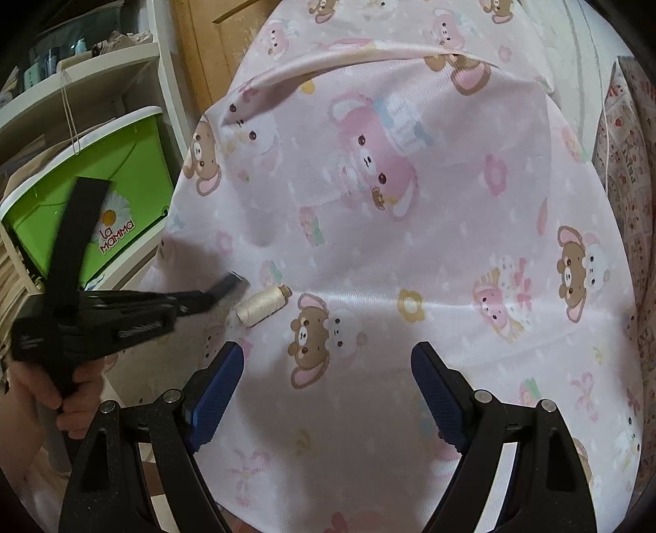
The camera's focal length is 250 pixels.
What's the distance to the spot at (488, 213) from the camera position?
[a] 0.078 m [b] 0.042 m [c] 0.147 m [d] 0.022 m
c
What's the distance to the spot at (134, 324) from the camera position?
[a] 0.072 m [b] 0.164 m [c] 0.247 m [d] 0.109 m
d
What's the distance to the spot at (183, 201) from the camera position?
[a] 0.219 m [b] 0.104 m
a
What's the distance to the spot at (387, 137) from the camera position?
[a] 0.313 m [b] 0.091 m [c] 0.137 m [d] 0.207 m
c
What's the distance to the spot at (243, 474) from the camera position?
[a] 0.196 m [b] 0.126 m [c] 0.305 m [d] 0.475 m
b
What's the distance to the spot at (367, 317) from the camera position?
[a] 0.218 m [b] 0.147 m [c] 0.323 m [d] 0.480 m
a
